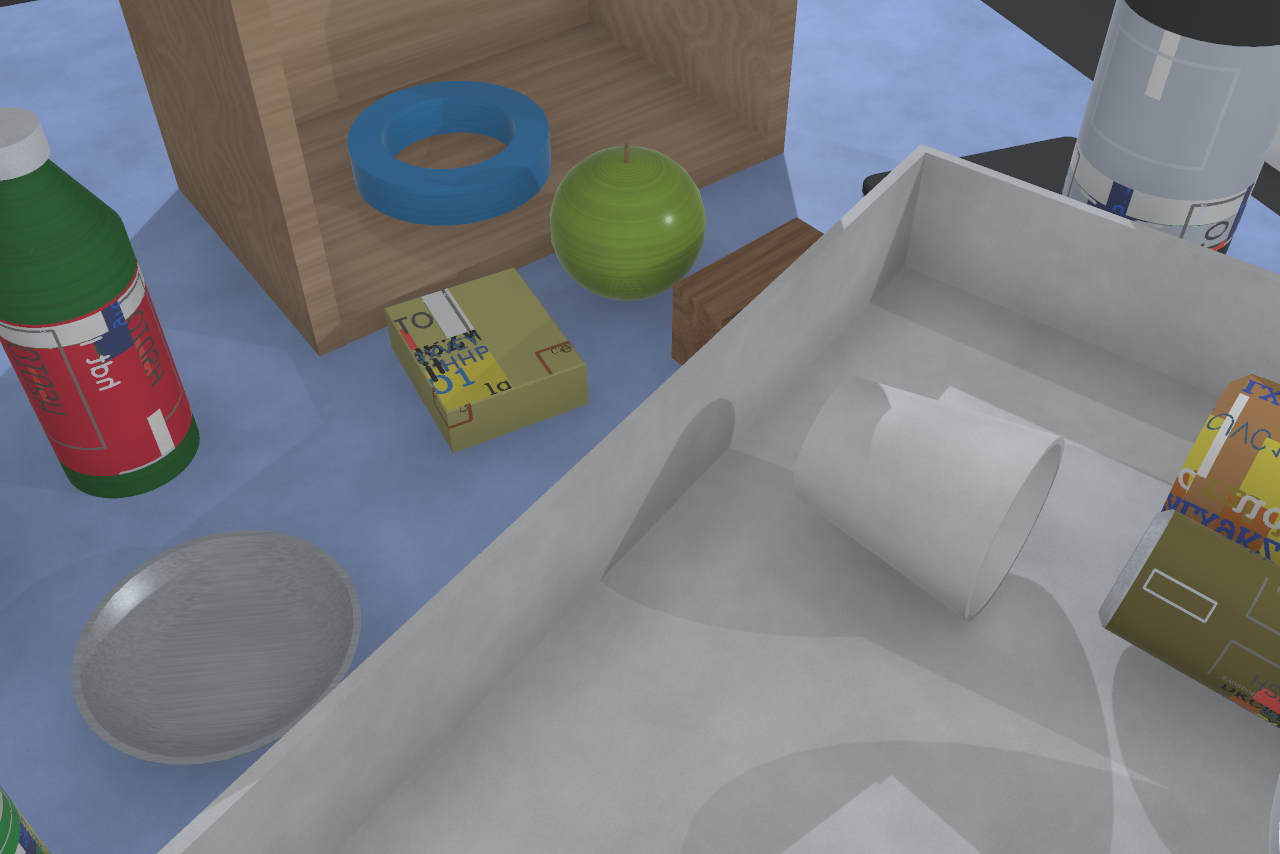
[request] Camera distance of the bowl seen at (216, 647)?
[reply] 19.6 inches
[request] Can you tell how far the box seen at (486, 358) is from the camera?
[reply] 23.1 inches
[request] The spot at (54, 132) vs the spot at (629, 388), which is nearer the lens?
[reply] the spot at (629, 388)
